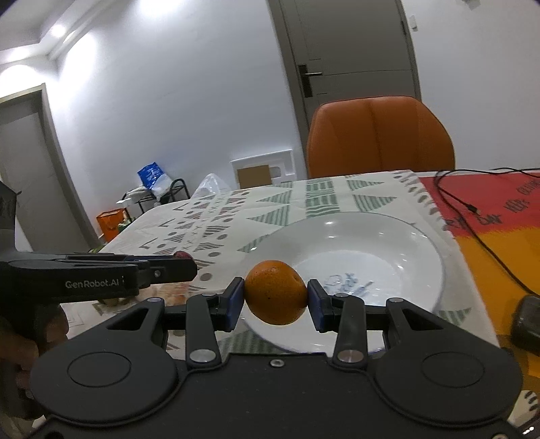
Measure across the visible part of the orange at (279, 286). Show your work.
True size ≈ 3.1 cm
Edges: (256, 316), (294, 269)
Size in pixels = √((294 − 256)² + (316 − 269)²) = 60 px
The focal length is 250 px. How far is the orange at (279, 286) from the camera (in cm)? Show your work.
Depth = focal length × true size / size in pixels = 250 × 3.1 / 60 = 12.9 cm
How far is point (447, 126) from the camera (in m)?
1.097
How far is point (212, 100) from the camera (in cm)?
161.8
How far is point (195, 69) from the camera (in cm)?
150.9
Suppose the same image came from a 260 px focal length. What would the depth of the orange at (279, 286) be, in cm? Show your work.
Depth = focal length × true size / size in pixels = 260 × 3.1 / 60 = 13.4 cm
